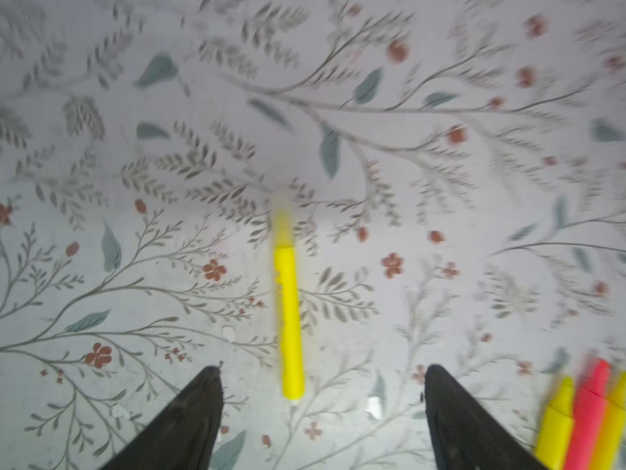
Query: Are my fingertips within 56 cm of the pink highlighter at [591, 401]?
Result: yes
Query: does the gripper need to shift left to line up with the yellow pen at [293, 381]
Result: yes
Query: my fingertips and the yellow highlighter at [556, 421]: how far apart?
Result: 21.9 cm
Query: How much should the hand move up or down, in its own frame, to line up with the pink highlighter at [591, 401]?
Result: down: 11.3 cm
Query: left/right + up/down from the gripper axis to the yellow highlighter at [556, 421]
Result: right: 17.4 cm, down: 12.2 cm
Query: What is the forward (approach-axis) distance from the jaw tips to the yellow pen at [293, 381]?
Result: 5.8 cm
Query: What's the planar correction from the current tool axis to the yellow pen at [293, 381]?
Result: left: 2.0 cm, down: 8.1 cm
